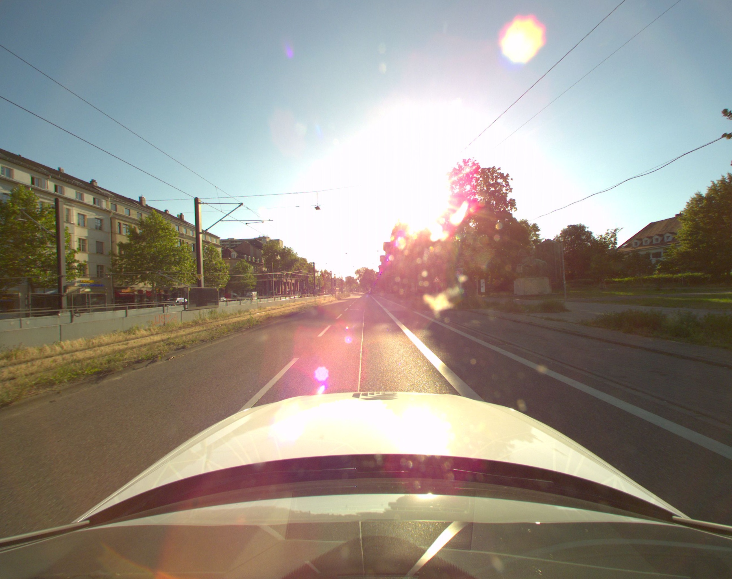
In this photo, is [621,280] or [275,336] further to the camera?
[621,280]

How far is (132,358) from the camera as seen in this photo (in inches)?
243

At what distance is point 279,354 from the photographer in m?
6.73

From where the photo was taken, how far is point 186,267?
41.3 meters

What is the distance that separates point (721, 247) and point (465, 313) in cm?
3840

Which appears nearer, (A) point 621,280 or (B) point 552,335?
(B) point 552,335

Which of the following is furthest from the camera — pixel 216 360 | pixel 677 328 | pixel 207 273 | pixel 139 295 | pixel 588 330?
pixel 207 273

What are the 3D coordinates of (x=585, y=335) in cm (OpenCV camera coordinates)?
(605, 131, 774)

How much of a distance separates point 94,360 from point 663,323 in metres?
13.0

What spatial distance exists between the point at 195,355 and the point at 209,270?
5469cm

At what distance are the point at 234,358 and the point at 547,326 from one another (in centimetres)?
963

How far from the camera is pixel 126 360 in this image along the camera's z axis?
19.3 ft

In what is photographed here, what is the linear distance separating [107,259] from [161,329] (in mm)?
42958

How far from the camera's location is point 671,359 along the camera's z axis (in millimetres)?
5215

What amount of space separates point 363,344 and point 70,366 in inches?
237

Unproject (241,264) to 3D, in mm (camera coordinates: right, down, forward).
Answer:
(-33224, -5936, 70297)

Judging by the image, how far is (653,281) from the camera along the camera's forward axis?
4130 centimetres

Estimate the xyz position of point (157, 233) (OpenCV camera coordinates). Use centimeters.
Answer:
(-3066, -775, 3930)

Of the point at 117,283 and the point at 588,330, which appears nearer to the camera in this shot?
the point at 588,330

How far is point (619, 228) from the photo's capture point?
173 feet

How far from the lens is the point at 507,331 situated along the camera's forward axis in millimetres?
9177

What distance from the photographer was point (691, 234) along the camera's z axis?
1294 inches

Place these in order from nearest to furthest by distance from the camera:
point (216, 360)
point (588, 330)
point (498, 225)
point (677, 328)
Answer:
point (216, 360) < point (677, 328) < point (588, 330) < point (498, 225)
